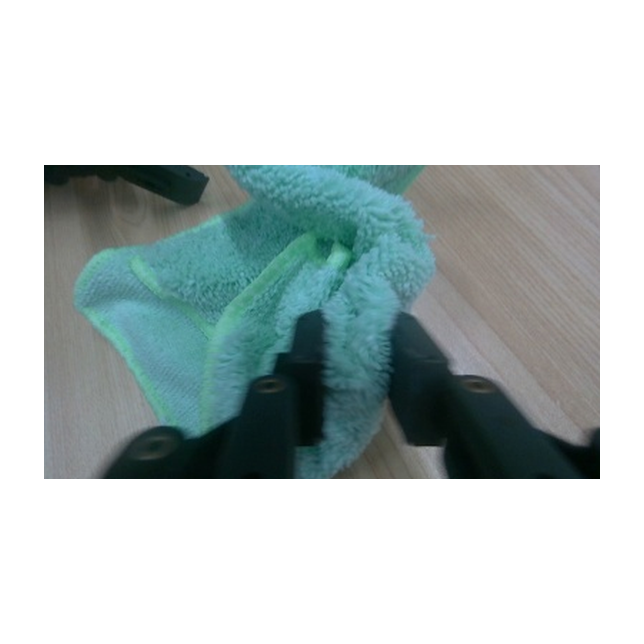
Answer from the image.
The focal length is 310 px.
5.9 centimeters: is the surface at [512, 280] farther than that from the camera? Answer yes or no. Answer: Yes
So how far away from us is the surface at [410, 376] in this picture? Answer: About 7 centimeters
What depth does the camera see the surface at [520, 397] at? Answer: About 12 centimeters
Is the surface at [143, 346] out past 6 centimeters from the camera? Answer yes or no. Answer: Yes
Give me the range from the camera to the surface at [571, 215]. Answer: About 15 centimeters
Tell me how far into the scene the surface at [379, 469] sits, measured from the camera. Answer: About 12 centimeters
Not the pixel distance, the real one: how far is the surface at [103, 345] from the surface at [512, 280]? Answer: About 21 centimeters
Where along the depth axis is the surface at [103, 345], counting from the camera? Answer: About 16 centimeters
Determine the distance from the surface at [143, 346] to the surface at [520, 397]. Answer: About 17 centimeters
